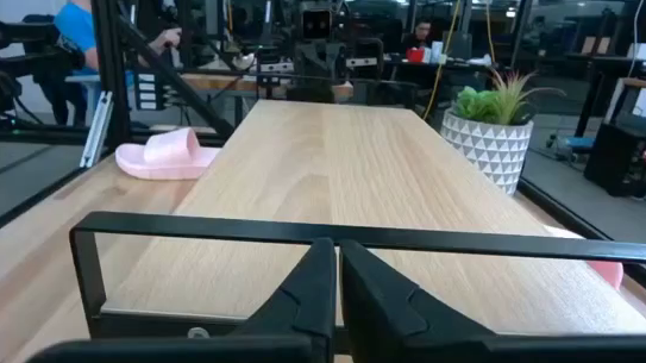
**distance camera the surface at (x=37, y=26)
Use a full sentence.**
The distance from the camera to the surface at (x=37, y=26) is 90.3 cm.

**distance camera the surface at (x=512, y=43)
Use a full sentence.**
The distance from the camera to the surface at (x=512, y=43) is 455.7 cm.

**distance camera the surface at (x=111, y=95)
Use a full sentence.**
The distance from the camera to the surface at (x=111, y=95) is 69.2 cm.

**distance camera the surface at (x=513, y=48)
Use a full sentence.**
The distance from the camera to the surface at (x=513, y=48) is 455.6 cm.

